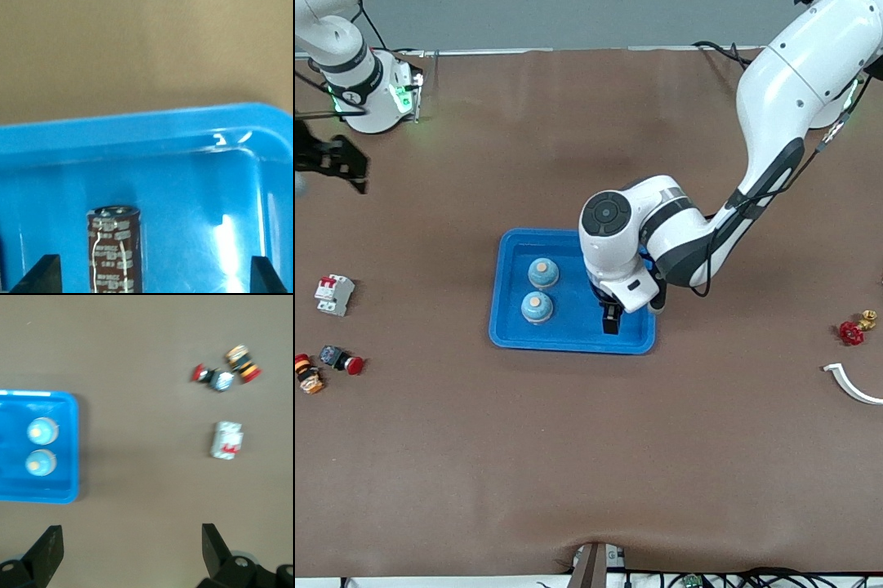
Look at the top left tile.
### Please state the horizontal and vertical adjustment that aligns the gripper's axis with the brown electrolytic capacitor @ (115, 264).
Left by 0.02 m, up by 0.01 m

